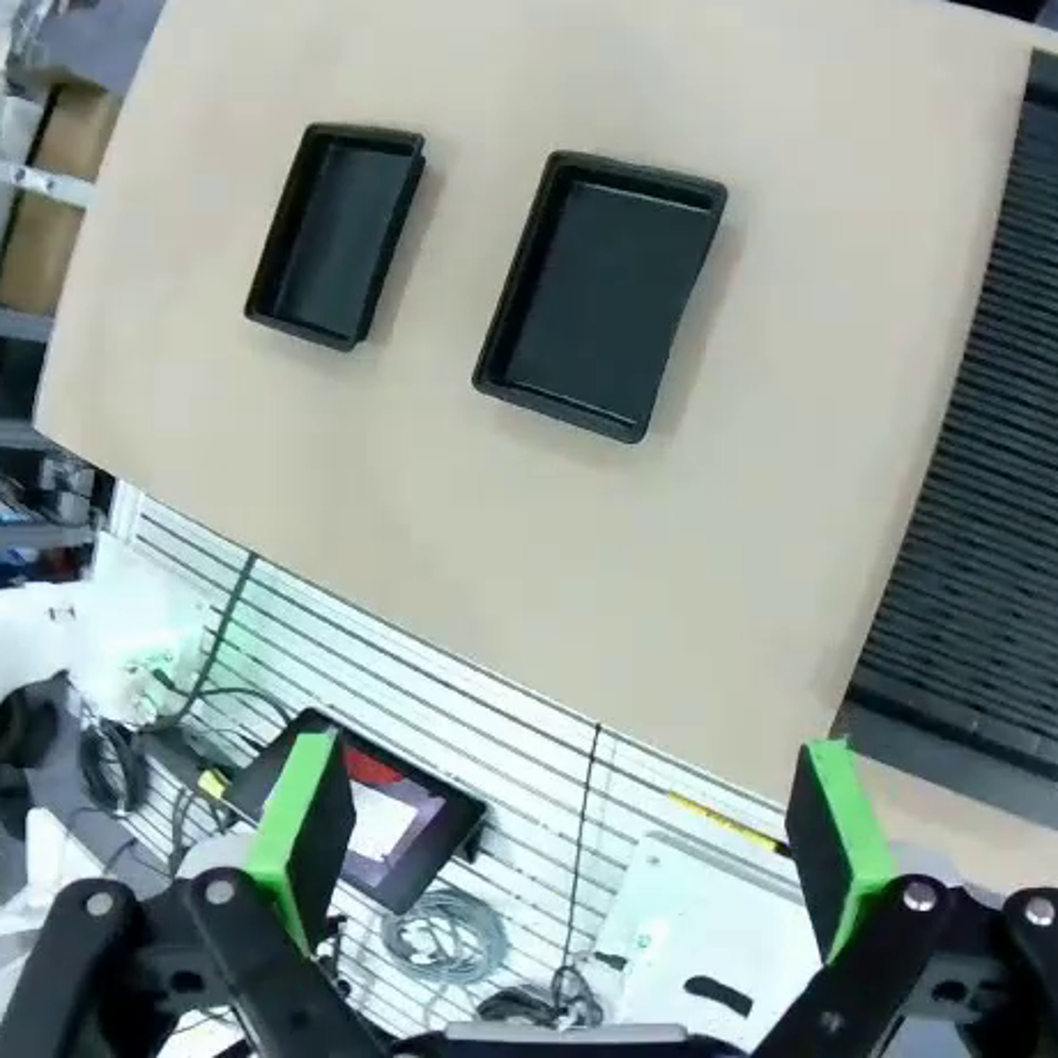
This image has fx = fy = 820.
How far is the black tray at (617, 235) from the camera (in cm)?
60.2
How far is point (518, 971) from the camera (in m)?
0.787
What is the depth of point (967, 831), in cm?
48.9
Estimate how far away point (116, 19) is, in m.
2.161
